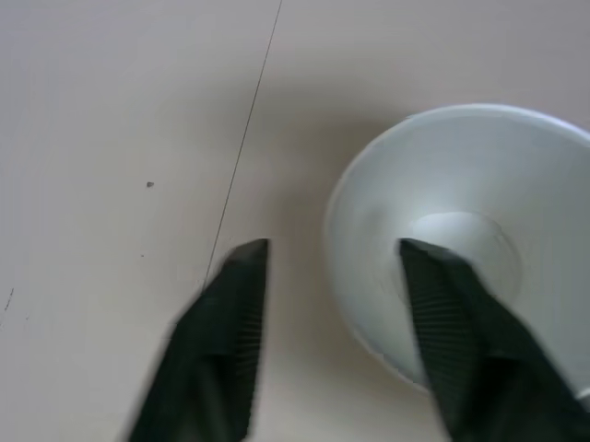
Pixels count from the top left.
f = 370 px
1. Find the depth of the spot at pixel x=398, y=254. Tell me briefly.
The depth is 107 mm.
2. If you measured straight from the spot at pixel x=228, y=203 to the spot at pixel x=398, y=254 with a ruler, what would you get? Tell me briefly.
Close to 127 mm.
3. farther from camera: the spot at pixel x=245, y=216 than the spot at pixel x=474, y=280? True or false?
true
